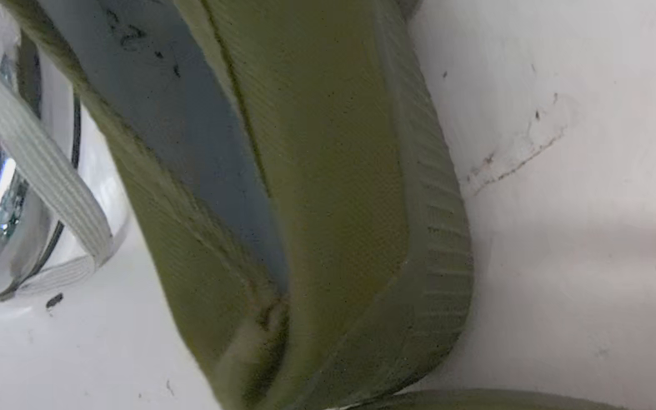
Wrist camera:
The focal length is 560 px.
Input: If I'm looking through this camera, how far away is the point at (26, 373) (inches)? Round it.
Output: 12 inches
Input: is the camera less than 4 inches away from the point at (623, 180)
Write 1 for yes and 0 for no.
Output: 0
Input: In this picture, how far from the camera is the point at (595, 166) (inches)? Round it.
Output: 5 inches
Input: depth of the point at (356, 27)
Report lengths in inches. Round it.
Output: 5 inches
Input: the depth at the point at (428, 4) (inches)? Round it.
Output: 7 inches
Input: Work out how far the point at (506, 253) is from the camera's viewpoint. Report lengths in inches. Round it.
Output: 6 inches
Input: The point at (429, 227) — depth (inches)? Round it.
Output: 5 inches
